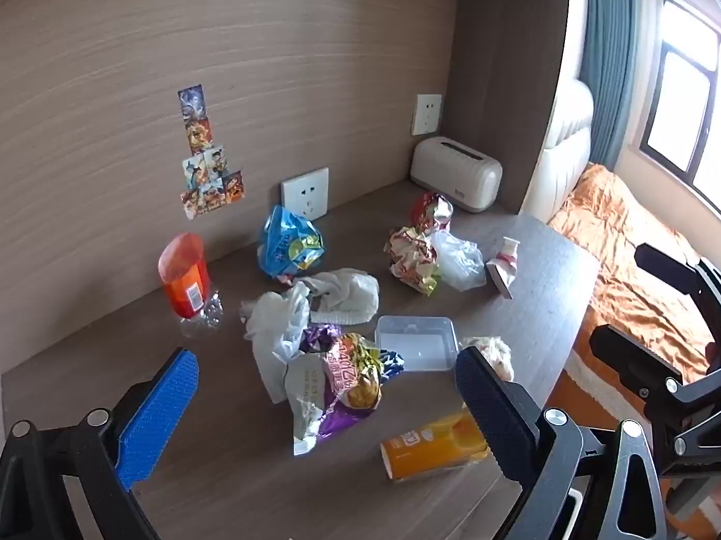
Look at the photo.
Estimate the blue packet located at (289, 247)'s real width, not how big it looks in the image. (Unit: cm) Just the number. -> 7.7
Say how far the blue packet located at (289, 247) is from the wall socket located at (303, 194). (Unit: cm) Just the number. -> 11.5
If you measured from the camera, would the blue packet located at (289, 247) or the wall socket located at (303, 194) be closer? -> blue packet
